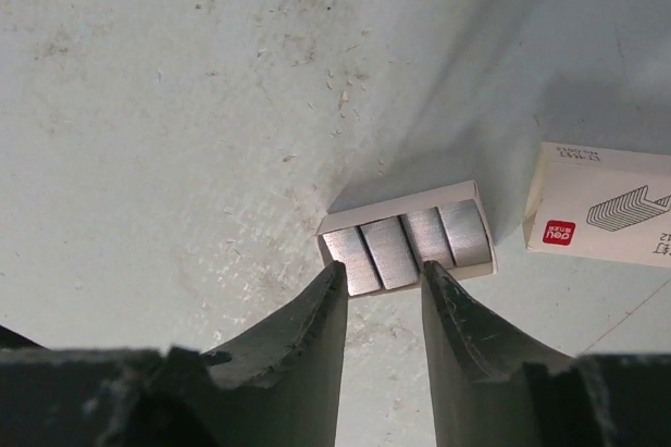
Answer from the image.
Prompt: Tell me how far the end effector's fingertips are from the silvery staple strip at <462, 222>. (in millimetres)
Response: 30 millimeters

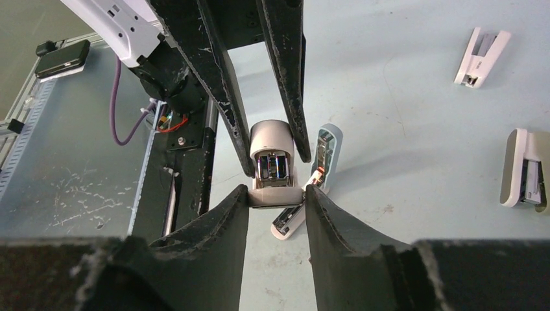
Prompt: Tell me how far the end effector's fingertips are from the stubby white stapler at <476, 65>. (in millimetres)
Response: 413 millimeters

